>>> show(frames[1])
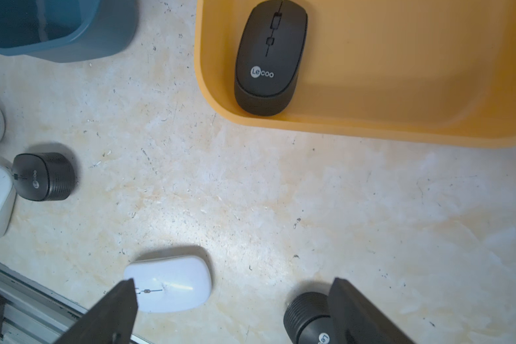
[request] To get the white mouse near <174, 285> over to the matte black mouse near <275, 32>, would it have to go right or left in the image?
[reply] right
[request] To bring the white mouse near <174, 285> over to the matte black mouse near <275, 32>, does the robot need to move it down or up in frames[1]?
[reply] up
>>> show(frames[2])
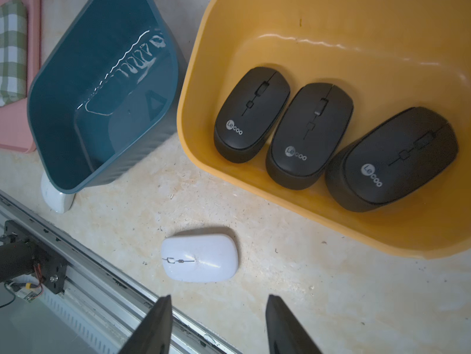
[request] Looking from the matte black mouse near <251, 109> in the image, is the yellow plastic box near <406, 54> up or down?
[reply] up
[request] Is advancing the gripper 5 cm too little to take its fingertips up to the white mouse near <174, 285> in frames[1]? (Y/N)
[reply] Y
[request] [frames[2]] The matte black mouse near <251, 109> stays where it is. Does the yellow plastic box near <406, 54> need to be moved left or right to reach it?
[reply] left
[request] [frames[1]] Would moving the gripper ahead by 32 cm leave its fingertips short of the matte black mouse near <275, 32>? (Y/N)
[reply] N
